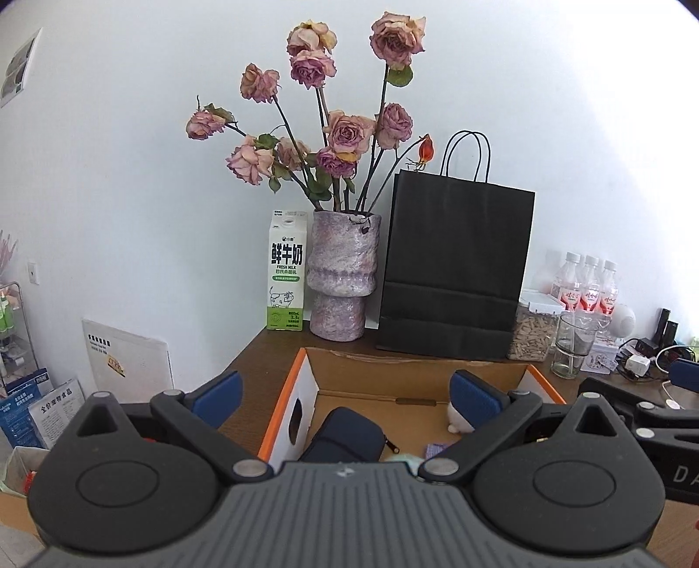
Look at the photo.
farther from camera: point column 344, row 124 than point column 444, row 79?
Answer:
no
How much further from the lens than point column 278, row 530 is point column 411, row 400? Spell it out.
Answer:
thirty-nine centimetres
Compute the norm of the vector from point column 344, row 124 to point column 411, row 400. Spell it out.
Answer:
forty centimetres
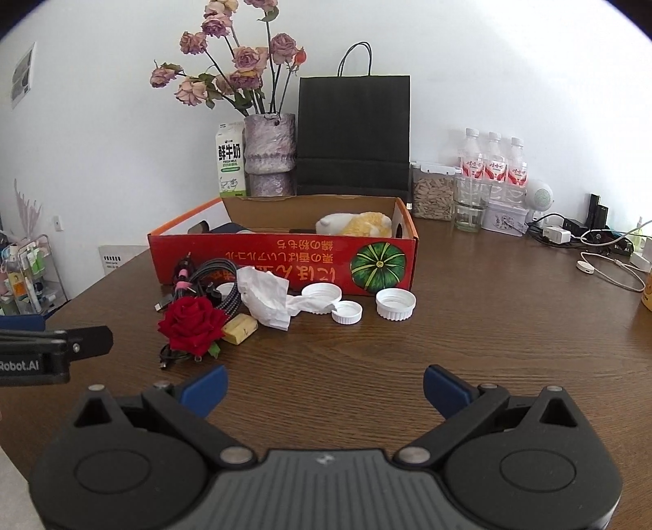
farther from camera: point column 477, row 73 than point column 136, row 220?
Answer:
no
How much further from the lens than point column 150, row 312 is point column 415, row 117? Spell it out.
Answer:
thirty-two centimetres
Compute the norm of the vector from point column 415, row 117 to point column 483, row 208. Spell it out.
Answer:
twenty-eight centimetres
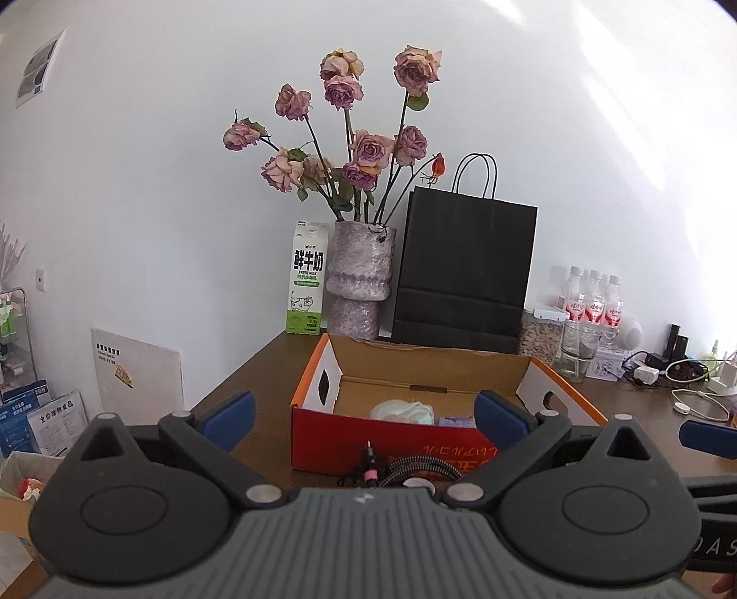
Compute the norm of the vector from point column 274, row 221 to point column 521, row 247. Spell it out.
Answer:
fifty-four centimetres
